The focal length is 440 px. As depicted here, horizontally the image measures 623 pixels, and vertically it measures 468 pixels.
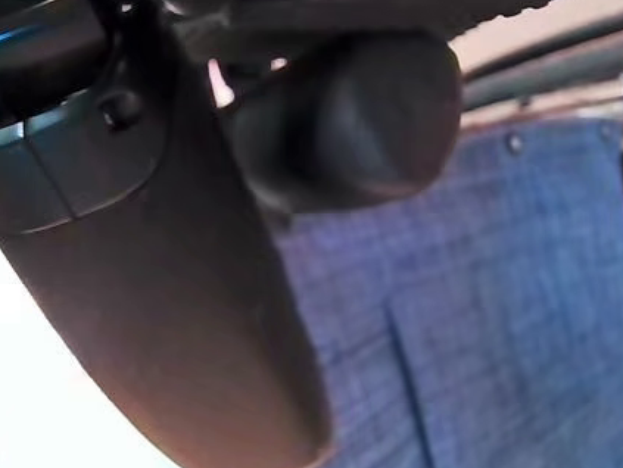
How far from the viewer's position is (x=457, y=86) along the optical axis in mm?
77

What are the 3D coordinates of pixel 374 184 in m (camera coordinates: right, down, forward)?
(0.010, -0.008, 0.074)

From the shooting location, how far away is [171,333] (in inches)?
2.68

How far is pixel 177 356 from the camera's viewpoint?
7.0 cm

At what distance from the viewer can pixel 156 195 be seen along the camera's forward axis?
0.191 feet

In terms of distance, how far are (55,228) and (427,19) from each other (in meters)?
0.059

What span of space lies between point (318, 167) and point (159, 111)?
0.029 metres

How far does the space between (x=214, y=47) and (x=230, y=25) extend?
14 millimetres

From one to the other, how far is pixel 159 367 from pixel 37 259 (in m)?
0.026

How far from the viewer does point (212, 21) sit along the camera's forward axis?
58 millimetres

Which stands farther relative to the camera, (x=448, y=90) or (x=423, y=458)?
(x=423, y=458)

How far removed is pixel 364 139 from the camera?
7.0 centimetres

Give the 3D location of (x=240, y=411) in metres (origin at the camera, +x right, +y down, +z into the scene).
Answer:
(-0.012, 0.030, 0.078)

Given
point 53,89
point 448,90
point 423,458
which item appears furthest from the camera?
point 423,458

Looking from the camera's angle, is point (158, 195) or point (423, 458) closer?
point (158, 195)

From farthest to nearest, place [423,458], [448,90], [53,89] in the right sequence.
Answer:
[423,458] > [448,90] > [53,89]

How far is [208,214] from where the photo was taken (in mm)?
62

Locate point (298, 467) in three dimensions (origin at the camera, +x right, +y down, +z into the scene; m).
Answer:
(-0.003, 0.044, 0.089)

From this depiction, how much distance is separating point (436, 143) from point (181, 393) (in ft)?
0.193

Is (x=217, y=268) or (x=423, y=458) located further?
(x=423, y=458)

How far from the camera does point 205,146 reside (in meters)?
0.060

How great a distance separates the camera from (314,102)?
0.072m

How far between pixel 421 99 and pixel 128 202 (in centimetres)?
4.8
